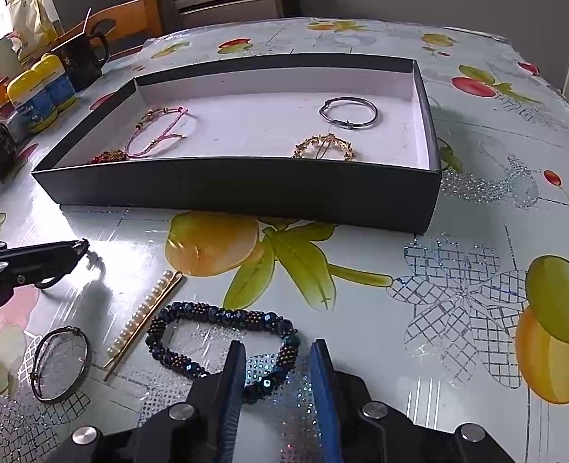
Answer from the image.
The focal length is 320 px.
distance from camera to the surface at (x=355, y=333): 13 cm
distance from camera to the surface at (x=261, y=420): 11 cm
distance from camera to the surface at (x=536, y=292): 13 cm
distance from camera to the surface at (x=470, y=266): 14 cm
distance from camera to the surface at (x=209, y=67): 29 cm
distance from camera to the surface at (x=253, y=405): 11 cm
